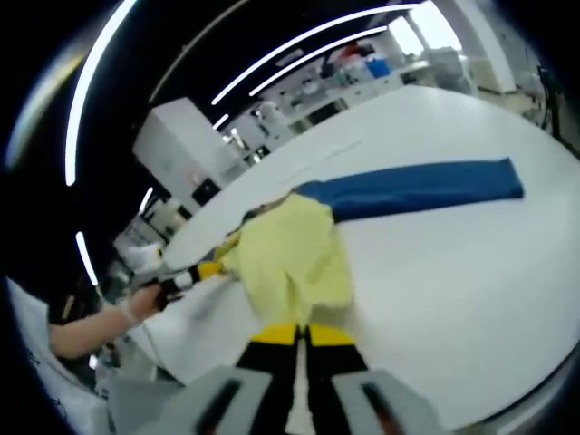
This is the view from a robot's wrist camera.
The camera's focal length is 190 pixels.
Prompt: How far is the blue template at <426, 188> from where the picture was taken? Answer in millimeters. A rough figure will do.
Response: 214 mm

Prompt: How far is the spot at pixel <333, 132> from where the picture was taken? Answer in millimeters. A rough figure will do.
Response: 655 mm

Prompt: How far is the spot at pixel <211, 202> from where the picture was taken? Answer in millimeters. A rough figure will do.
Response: 1253 mm

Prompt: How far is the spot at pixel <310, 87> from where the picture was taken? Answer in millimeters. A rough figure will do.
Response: 3908 mm

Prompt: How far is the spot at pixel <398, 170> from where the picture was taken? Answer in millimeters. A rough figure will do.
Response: 281 mm

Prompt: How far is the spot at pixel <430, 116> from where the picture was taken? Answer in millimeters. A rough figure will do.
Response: 340 mm

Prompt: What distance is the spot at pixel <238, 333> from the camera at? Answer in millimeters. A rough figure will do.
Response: 251 mm

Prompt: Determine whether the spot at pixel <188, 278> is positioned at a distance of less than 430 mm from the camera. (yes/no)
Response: yes

